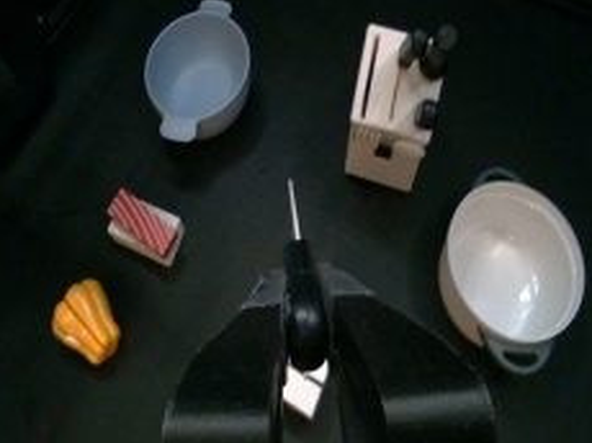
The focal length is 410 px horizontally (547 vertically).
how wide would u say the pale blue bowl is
around 0.128 metres

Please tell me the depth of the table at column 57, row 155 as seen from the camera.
around 0.526 metres

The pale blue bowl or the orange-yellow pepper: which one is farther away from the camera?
the pale blue bowl

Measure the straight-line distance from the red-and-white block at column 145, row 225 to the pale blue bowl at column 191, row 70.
around 0.170 metres

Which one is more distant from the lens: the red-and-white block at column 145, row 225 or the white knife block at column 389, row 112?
the red-and-white block

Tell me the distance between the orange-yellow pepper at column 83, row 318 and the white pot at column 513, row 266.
around 0.443 metres

